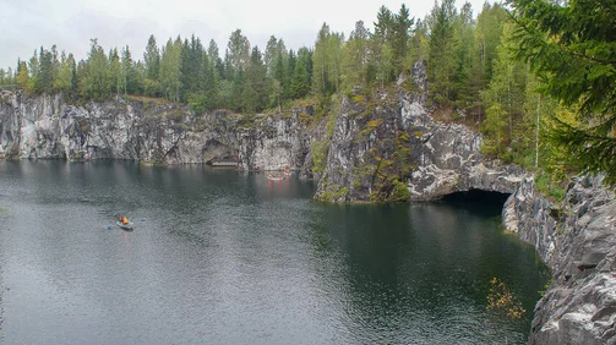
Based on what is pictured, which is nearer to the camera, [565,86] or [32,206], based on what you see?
[565,86]

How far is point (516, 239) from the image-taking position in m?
54.1

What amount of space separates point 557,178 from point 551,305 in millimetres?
27034

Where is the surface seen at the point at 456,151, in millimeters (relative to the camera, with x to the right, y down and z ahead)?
(22836, -3292, 76897)

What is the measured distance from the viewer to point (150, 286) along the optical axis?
136 ft

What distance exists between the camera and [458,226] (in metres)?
61.4

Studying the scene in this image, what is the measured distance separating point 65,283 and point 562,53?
42.6 metres

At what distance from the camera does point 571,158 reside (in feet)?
37.0

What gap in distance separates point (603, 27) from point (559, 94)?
1.93 metres

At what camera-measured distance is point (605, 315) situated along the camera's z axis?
18.7 m

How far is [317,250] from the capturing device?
5196cm

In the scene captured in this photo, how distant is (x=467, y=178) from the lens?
75.2m

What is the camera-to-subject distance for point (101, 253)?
50691mm

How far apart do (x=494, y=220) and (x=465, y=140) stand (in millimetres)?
16014

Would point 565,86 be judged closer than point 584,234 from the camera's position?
Yes

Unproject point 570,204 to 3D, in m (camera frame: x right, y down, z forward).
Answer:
(20.93, 2.60, 39.98)

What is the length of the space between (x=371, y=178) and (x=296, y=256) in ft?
109

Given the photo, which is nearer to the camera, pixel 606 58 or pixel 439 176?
pixel 606 58

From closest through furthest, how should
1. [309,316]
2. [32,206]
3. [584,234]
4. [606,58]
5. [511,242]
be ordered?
[606,58] < [584,234] < [309,316] < [511,242] < [32,206]

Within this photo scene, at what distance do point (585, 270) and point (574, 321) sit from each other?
476 centimetres

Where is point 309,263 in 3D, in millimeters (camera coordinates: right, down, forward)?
(108, 8787, 47654)

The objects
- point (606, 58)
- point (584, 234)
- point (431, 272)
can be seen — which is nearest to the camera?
point (606, 58)

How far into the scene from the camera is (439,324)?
33.8m
